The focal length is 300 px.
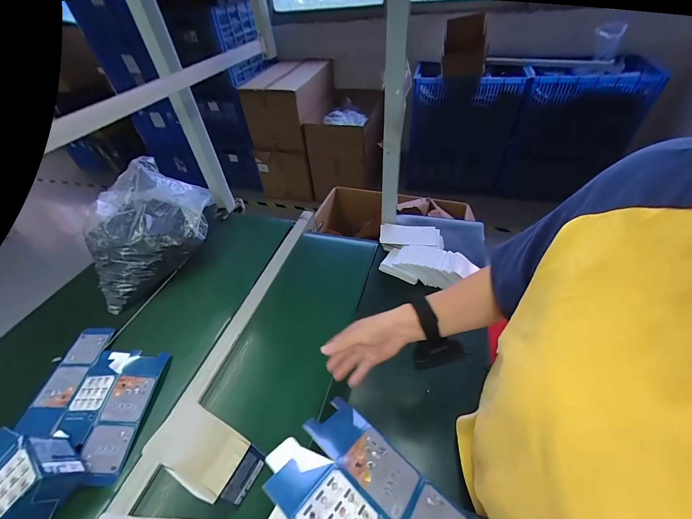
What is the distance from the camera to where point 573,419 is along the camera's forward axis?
191 mm

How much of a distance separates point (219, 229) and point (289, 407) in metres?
0.616

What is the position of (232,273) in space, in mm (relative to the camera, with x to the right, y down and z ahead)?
(-372, 45, 971)

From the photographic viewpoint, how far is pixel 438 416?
611 mm

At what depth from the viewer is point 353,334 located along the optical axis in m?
0.417

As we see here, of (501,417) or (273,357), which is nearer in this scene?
(501,417)

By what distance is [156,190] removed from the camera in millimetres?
824

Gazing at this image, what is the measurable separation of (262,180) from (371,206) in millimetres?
908

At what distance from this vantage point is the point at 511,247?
1.177 ft

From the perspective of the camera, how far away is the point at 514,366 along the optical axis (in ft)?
0.779

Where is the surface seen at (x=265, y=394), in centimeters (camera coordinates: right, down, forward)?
(-17.2, 28.7, 62.9)

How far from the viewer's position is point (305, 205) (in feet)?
7.049

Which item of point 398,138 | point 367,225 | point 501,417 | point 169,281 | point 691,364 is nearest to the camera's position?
point 691,364

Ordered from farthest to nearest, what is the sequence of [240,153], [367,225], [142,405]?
[240,153] > [367,225] > [142,405]

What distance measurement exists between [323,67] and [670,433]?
171.1 centimetres

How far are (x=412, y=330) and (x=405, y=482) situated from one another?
0.180 m

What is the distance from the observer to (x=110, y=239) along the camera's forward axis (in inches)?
29.08

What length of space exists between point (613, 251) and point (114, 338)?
886mm

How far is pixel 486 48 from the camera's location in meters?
1.516

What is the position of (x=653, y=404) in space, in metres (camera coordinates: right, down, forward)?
(0.172, 0.081, 0.166)

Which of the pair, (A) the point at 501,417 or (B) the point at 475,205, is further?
(B) the point at 475,205

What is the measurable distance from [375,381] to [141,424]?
458 millimetres
